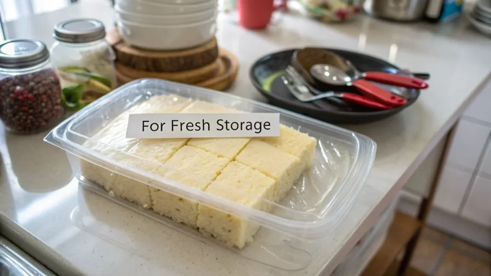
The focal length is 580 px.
- how wide the glass jar at (82, 62) is? A rough figure will do. Spell it out.
- Eight centimetres
- Work out how long the wooden trivet at (210, 83) is. A rough figure will do. Spell it out.
- Sixteen centimetres
- Please report the distance between the lens and the black plate. A rough figure will do. Spell it out.
- Seventy-two centimetres
- What is the maximum extent of the black plate? A rough figure will do. Spell it out.
- Twenty-one centimetres
